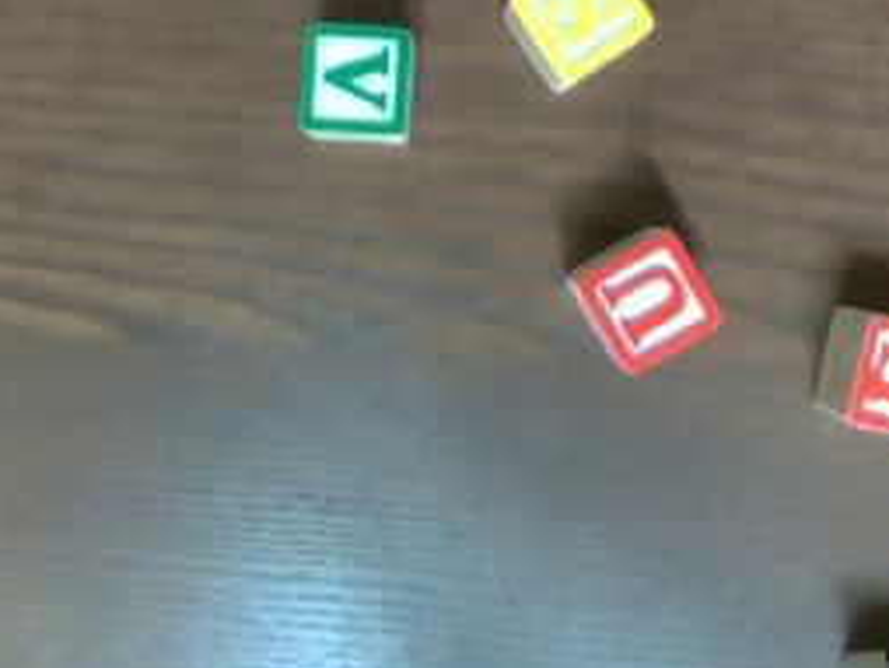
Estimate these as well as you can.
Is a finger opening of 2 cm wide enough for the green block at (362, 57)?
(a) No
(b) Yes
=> (a)
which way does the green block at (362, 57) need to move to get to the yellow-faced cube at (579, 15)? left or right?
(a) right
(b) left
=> (a)
